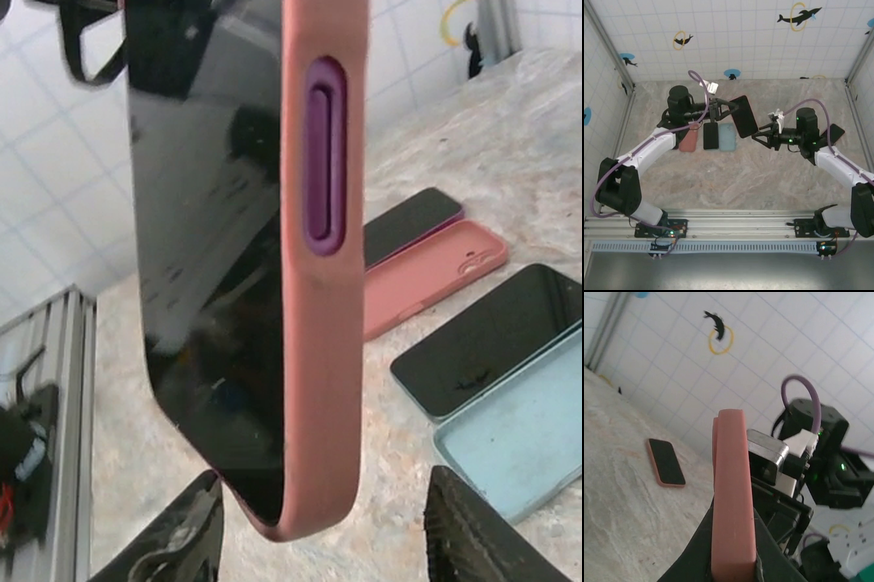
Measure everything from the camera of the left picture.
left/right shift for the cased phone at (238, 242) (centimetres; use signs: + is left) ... +1.3
